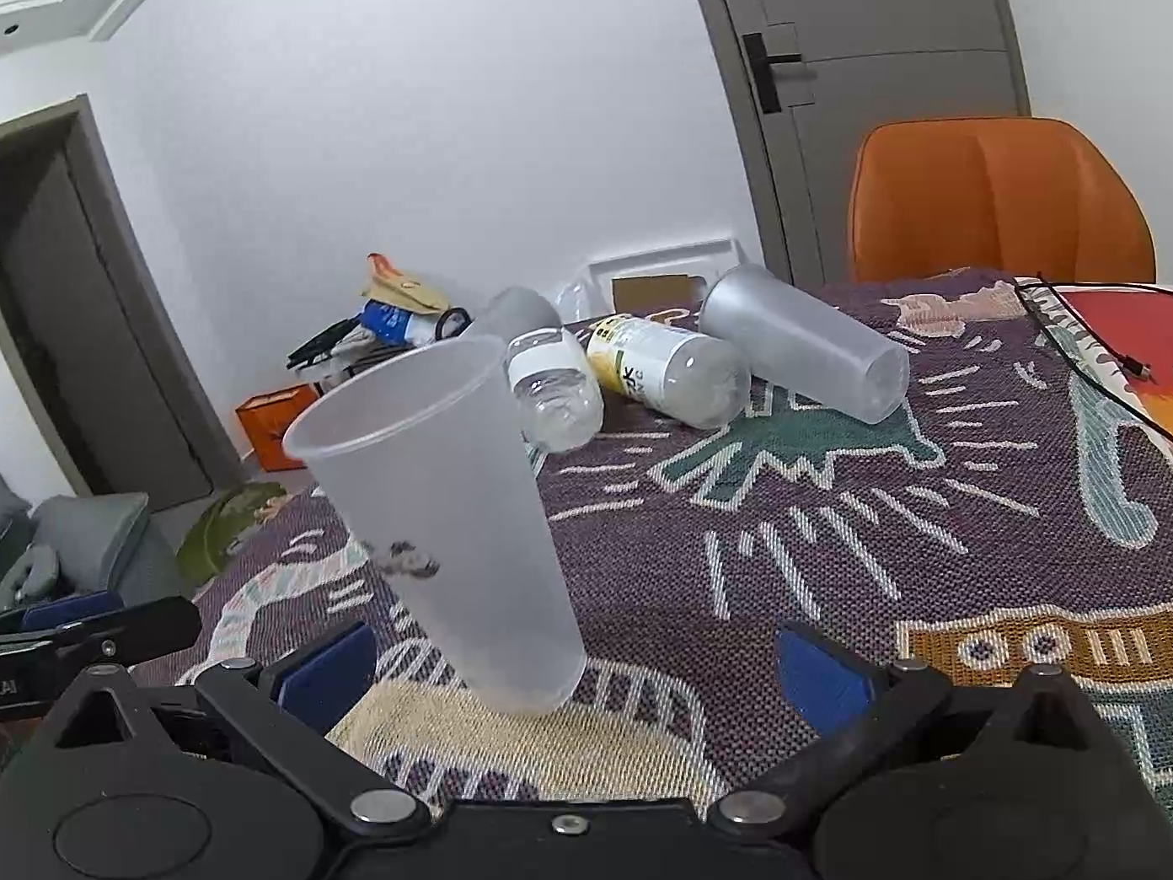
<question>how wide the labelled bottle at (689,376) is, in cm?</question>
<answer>5.6</answer>
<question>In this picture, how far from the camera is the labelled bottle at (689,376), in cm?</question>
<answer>39.0</answer>
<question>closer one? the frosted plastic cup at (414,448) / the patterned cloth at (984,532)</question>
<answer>frosted plastic cup</answer>
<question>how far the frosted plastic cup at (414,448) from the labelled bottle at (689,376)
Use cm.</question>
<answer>24.9</answer>
